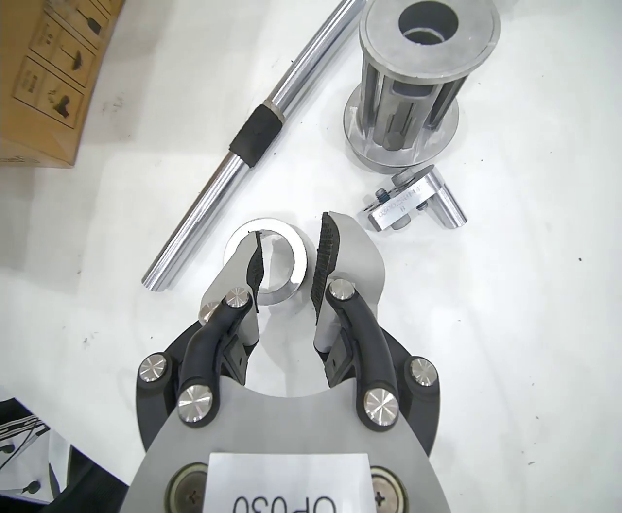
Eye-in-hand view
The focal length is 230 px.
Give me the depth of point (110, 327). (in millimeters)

163 millimeters from the camera.

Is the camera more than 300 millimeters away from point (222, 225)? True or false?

false

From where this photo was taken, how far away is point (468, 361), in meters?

Maybe 0.12 meters.

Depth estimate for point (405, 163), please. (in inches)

I'd estimate 5 inches.

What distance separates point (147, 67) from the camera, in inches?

Maybe 7 inches.

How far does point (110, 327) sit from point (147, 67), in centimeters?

Looks like 20 centimeters.

